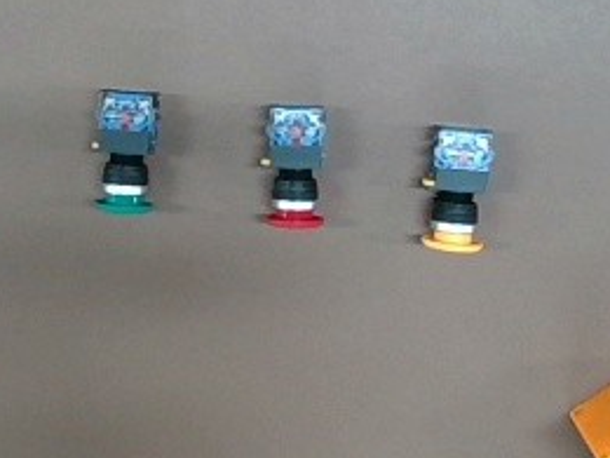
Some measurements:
Input: If you stretched a string from pixel (102, 327) straight to pixel (491, 106), how long would it be? Reply in plain English.
Output: Straight-line distance, pixel (102, 327) to pixel (491, 106): 29.9 cm.
Input: Tell me the distance from the viewpoint to pixel (118, 45). Reply in plain English.
Output: The camera depth at pixel (118, 45) is 57.9 cm.
Input: Is pixel (491, 106) less than 40 cm away from where the picture was taken? True or false?
Output: False.
